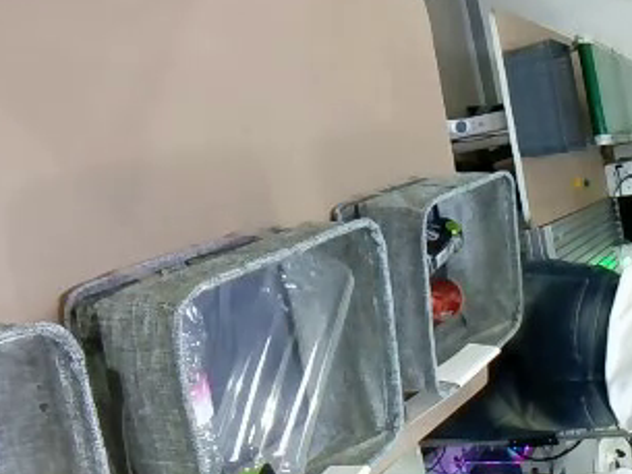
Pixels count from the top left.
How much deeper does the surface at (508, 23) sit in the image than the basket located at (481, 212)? The extra depth of the surface at (508, 23) over the basket located at (481, 212) is 82.4 cm.
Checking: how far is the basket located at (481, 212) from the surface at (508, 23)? The distance separating the basket located at (481, 212) and the surface at (508, 23) is roughly 100.6 cm.
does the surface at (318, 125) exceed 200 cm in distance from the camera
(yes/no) No
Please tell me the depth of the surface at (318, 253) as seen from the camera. Along the camera's viewing axis, the surface at (318, 253) is 71.5 cm out.
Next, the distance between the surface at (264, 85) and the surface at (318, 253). The 3D distance between the surface at (264, 85) and the surface at (318, 253) comes to 18.0 cm.
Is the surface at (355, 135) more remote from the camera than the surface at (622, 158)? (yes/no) No
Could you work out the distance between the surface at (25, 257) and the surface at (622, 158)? The segment joining the surface at (25, 257) and the surface at (622, 158) has a length of 246.8 cm.
